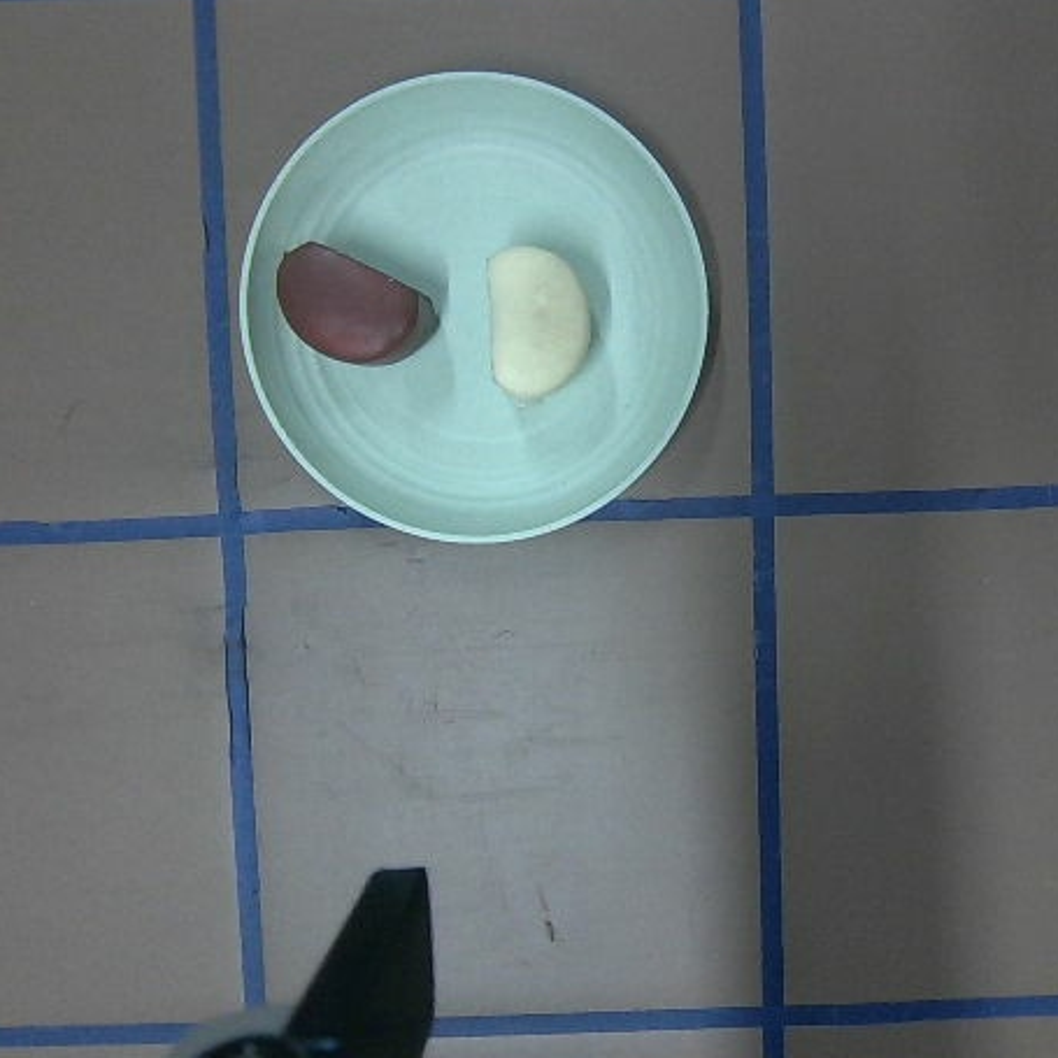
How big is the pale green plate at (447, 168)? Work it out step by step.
Physical size ≈ 19.9 cm
Edge pixels: (474, 73), (474, 540)
Size in pixels = 540 - 73 = 467 px
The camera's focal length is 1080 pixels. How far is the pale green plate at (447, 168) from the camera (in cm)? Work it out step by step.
Depth = focal length * physical size / size in pixels = 1080 * 19.9 / 467 = 46.0 cm
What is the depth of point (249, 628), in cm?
49.3
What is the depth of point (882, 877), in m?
0.501
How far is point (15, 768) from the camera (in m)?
0.495
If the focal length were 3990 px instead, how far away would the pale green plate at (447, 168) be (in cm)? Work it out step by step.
Depth = focal length * physical size / size in pixels = 3990 * 19.9 / 467 = 170.0 cm
